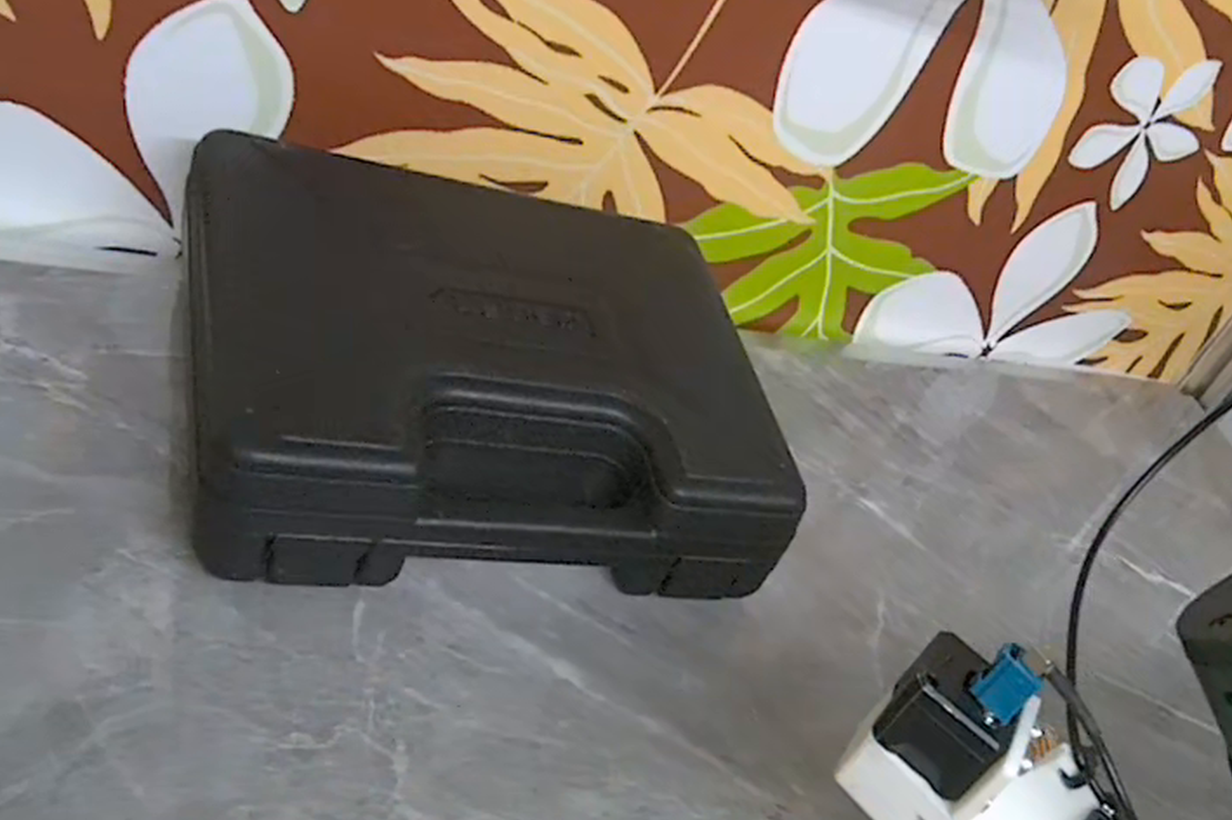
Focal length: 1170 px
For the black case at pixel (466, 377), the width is 23.0 cm.
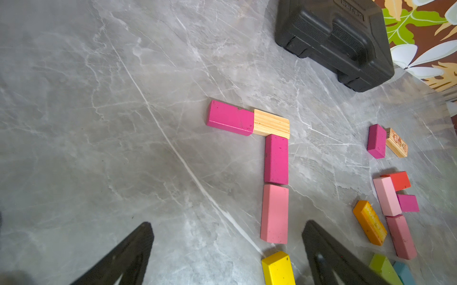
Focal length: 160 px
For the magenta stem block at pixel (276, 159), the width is 3.3 cm.
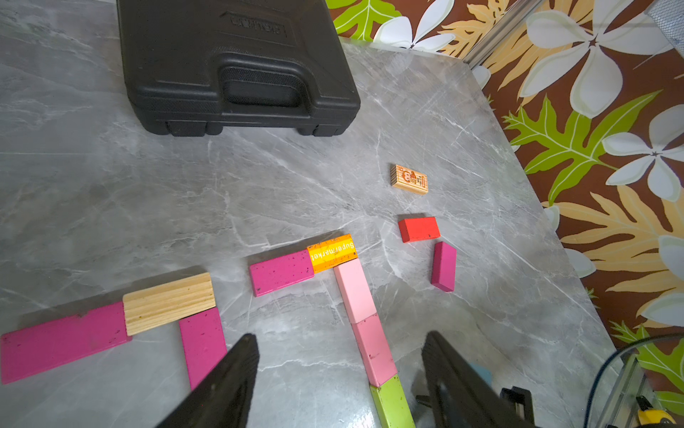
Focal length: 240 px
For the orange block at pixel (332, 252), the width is 2.8 cm.
